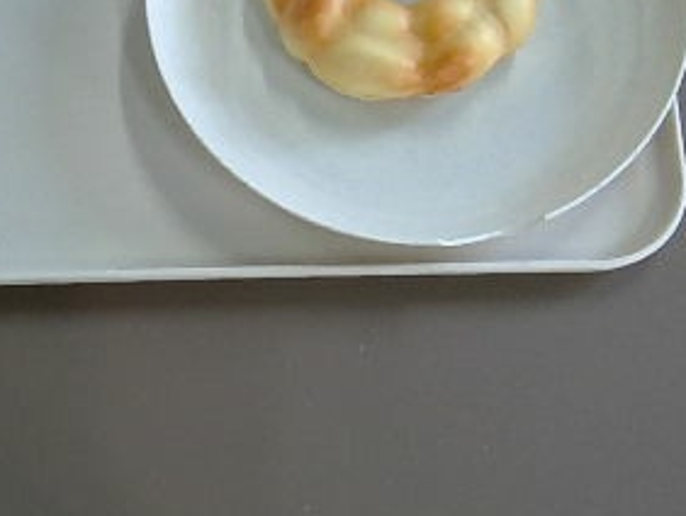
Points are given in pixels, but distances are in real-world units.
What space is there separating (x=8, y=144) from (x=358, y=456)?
177 millimetres

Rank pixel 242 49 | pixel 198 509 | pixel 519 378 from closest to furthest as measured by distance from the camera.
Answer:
pixel 198 509, pixel 519 378, pixel 242 49

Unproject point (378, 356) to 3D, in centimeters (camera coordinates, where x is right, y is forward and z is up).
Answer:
(1.3, 41.2, -3.6)

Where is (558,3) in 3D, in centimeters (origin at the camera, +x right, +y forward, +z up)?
(8.1, 45.9, 9.7)

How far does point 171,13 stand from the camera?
43.3 centimetres

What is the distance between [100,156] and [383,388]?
138mm

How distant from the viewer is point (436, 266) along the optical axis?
0.415 meters

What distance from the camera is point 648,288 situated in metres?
0.431

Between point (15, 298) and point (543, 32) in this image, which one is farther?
point (543, 32)

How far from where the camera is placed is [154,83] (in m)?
0.437

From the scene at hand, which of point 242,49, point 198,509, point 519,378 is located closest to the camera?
point 198,509

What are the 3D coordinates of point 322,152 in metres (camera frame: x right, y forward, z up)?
(-0.008, 0.432, 0.040)

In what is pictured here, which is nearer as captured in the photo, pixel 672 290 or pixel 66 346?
pixel 66 346

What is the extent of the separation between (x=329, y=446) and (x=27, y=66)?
0.188 m

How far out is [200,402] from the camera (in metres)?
0.400

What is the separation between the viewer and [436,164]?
17.07 inches

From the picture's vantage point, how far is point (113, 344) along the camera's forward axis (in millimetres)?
403

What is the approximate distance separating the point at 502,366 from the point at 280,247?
9.1 centimetres

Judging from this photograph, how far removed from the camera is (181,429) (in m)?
0.396

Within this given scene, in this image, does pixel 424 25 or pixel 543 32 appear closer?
pixel 424 25

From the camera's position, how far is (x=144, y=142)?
1.407 ft

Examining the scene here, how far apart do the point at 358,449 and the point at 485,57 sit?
148 mm

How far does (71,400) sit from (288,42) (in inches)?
6.10
